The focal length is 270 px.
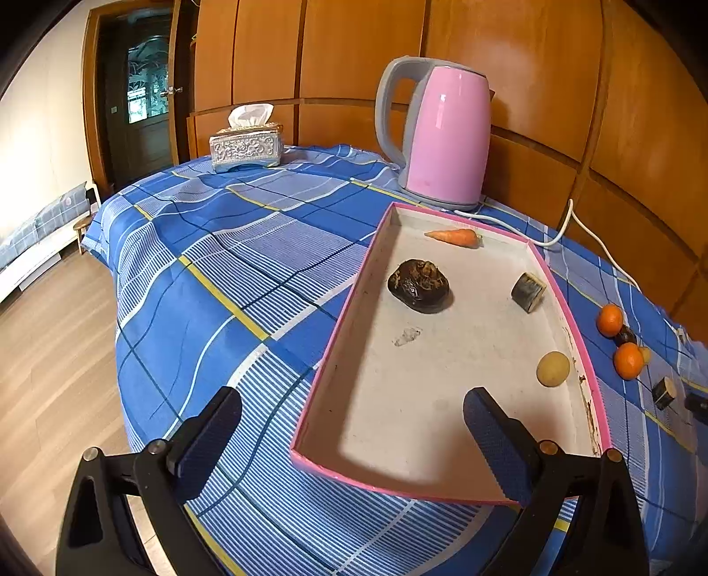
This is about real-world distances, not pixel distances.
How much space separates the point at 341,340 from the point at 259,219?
239mm

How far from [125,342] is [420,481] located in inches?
11.62

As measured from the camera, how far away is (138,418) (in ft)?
0.579

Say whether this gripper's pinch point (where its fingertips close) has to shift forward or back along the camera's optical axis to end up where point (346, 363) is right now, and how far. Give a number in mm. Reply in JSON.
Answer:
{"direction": "forward", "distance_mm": 40}

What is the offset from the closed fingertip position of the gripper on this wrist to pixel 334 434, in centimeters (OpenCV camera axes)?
(-0.9, 3.3, 0.4)

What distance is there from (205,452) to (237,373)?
10.3 centimetres

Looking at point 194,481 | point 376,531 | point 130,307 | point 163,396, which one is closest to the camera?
point 194,481

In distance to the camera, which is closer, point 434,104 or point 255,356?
point 255,356

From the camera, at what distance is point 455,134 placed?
1.030 feet

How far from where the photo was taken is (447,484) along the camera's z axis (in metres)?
0.115

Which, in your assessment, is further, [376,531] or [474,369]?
[474,369]

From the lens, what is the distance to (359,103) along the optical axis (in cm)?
55.4

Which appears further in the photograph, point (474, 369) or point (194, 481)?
point (474, 369)

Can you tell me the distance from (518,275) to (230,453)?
327 millimetres

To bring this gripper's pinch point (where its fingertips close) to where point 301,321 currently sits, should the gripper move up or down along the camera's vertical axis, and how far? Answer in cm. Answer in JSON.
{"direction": "up", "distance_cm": 2.5}

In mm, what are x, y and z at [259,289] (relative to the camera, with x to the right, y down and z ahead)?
(-77, -16, 219)

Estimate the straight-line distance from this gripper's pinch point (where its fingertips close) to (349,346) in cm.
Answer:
5.0

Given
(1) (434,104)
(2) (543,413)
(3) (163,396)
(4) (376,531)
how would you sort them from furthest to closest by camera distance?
(1) (434,104)
(3) (163,396)
(2) (543,413)
(4) (376,531)

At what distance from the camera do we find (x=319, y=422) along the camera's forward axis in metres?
0.136

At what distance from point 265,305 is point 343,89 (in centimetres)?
66.4

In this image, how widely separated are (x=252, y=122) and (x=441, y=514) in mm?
734

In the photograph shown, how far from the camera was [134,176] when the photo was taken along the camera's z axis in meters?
2.599

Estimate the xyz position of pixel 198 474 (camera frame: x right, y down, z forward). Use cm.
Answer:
(-4.7, 5.1, 6.2)

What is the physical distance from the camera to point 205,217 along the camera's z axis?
323 mm

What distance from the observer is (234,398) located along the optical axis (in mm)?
95

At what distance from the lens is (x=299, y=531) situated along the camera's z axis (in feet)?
0.379

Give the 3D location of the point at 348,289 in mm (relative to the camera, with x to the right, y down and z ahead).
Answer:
(-3, -15, 227)
